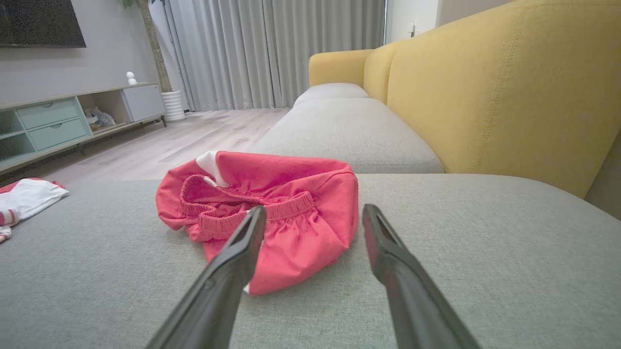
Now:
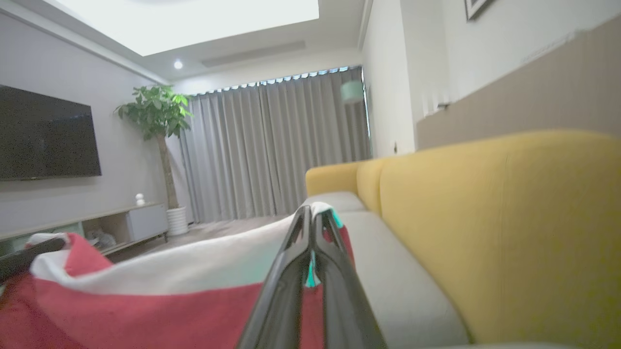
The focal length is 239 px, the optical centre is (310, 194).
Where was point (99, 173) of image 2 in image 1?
[83, 44]
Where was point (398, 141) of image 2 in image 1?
[417, 23]
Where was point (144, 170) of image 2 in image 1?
[130, 45]
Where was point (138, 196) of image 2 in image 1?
[129, 74]
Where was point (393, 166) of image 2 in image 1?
[409, 45]
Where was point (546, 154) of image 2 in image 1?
[561, 11]
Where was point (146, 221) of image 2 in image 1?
[143, 102]
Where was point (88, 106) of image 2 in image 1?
out of view
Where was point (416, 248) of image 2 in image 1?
[415, 124]
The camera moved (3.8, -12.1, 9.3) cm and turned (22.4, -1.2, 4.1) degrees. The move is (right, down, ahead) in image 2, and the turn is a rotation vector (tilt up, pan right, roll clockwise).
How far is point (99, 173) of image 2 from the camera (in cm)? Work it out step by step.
Same point in image 1: (83, 44)
Lens distortion: too large to triangulate
Estimated depth: about 231.6 cm
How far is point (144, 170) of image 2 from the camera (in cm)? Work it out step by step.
Same point in image 1: (130, 45)
Lens distortion: too large to triangulate
Estimated depth: about 299.0 cm
